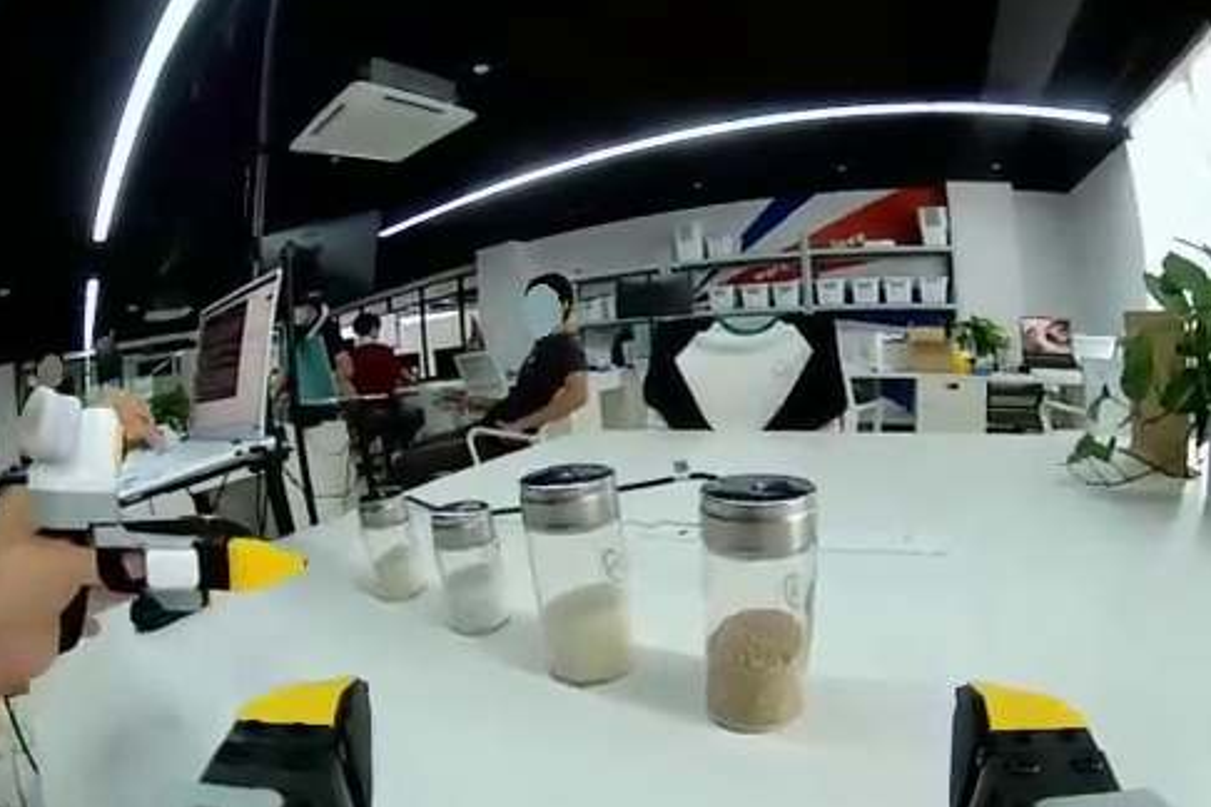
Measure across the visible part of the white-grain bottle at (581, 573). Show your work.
Physical size ≈ 5.5 cm
Edges: (530, 580), (627, 568)
Size in the image = √((627 - 530)² + (580 - 568)²) = 98 px
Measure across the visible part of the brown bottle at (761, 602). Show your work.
Physical size ≈ 5.2 cm
Edges: (703, 602), (813, 602)
Size in the image = 813 - 703 = 110 px
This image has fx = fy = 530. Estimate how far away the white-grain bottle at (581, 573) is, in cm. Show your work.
Depth = focal length × physical size / size in the image = 530 × 5.5 / 98 = 29.7 cm
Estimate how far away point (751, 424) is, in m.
1.178
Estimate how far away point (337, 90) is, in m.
1.967
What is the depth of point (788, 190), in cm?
486.3
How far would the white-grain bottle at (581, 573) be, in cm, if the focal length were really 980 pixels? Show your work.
Depth = focal length × physical size / size in the image = 980 × 5.5 / 98 = 55.0 cm
